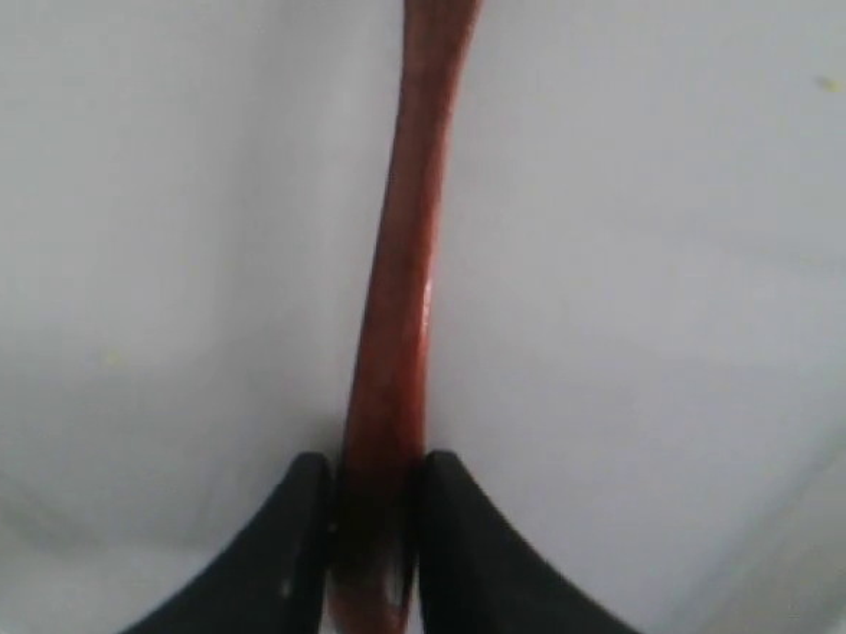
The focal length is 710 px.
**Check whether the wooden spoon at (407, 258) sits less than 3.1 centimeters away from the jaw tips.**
Nope

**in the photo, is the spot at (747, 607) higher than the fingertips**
Nope

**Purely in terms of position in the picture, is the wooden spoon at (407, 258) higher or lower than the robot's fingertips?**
Higher

